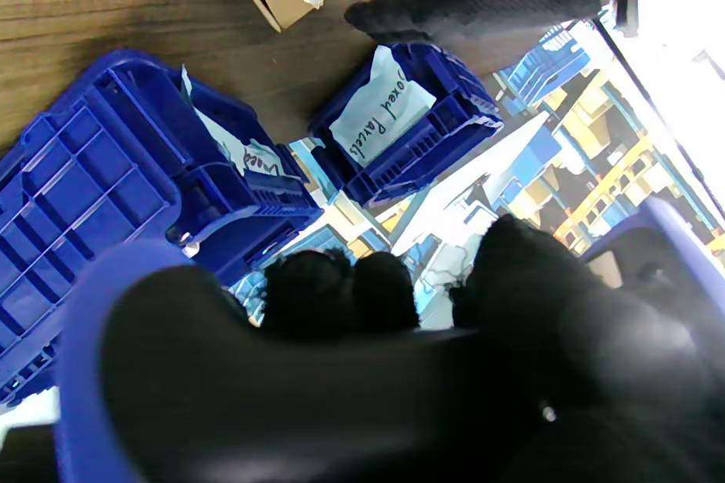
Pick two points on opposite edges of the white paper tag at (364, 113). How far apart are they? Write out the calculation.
Physical size ≈ 12.4 cm
Edge pixels: (336, 141), (405, 76)
Size in the image = √((405 − 336)² + (141 − 76)²) = 95 px
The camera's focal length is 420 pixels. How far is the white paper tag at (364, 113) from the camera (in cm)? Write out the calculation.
Distance = focal length × physical size / size in the image = 420 × 12.4 / 95 = 54.8 cm
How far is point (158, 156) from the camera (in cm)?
25.7
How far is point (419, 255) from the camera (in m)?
0.751
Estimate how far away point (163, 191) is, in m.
0.256
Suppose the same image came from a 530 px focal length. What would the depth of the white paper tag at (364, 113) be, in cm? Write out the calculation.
Distance = focal length × physical size / size in the image = 530 × 12.4 / 95 = 69.2 cm
